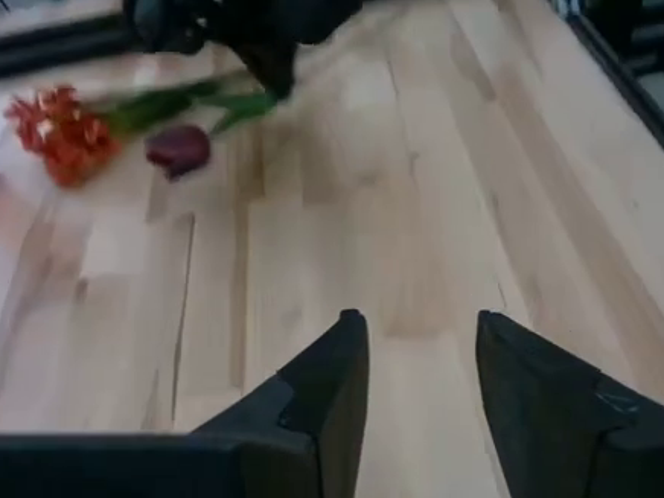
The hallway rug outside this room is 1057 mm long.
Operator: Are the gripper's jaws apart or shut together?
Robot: The gripper is open, with a clear gap between its jaws.
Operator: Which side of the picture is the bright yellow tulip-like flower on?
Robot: The left, but it's dark purple.
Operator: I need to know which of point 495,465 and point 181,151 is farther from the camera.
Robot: Farther: point 181,151
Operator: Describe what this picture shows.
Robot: A dark gripper points across a pale wooden surface, with a red-orange flower cluster and a dark purple flower lying near the top left.
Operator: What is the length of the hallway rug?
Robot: The hallway rug is 1057 mm long.
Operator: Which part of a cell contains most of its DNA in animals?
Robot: The nucleus
